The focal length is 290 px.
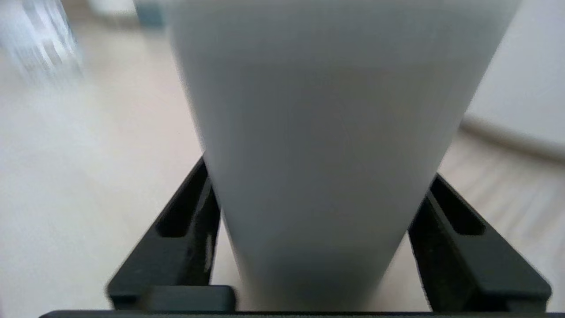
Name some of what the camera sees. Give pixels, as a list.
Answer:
- cup (326, 155)

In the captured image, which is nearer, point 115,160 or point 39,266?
point 39,266

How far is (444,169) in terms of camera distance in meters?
0.215

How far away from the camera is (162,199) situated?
203 millimetres

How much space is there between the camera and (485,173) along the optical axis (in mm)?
211

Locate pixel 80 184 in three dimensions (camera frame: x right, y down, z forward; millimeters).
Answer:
(-155, 16, 219)

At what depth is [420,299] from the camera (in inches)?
5.29

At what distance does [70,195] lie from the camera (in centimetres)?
20.8

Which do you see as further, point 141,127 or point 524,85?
point 141,127

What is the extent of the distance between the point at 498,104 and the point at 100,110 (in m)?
0.383

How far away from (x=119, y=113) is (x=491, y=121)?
354 millimetres

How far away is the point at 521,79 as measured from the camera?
7.60 inches

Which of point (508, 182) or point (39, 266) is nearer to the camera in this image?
point (39, 266)

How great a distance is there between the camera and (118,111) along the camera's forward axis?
324mm

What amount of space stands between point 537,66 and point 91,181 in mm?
322

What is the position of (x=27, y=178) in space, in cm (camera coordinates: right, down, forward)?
(-20.2, 1.2, 22.7)

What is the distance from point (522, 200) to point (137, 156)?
0.948 ft

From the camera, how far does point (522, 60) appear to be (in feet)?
0.620
